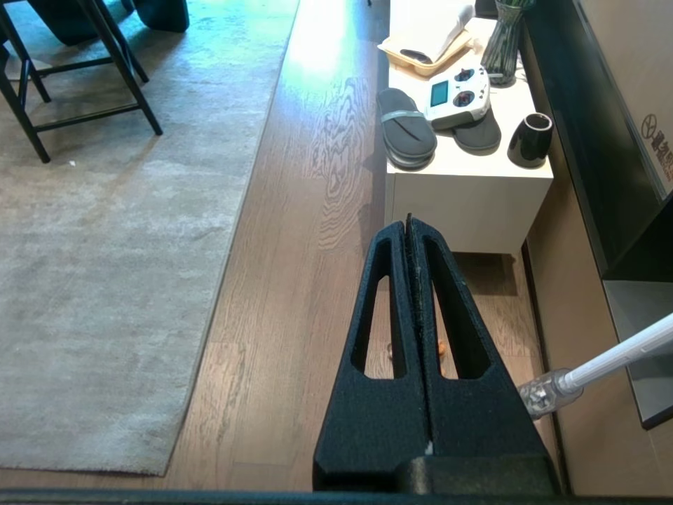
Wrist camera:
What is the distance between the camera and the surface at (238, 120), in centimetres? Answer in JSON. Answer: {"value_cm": 180.3}
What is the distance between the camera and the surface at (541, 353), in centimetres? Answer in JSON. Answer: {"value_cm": 118.2}
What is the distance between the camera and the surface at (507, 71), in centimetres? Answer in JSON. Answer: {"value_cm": 120.0}
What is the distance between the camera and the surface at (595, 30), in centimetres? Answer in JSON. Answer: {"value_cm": 93.9}
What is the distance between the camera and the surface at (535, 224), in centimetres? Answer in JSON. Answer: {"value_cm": 126.1}
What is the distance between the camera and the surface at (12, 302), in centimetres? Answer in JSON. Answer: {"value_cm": 135.3}
